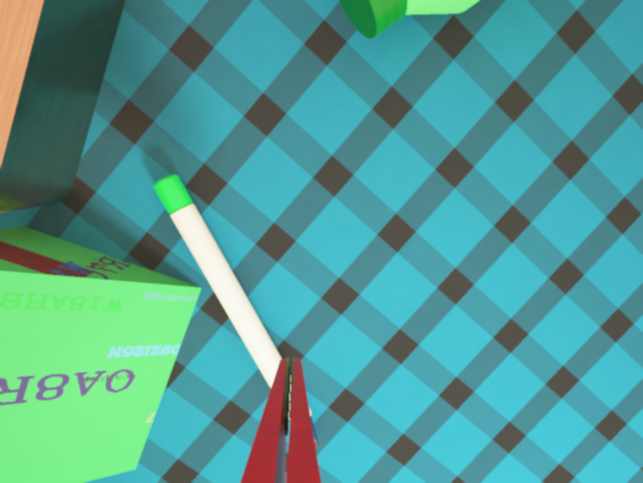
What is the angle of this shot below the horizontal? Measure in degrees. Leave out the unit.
79
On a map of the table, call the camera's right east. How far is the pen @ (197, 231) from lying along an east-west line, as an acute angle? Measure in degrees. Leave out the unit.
63
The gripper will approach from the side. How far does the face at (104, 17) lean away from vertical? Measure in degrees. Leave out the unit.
0
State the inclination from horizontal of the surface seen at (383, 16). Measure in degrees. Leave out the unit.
56
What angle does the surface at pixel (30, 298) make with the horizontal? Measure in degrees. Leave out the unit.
41
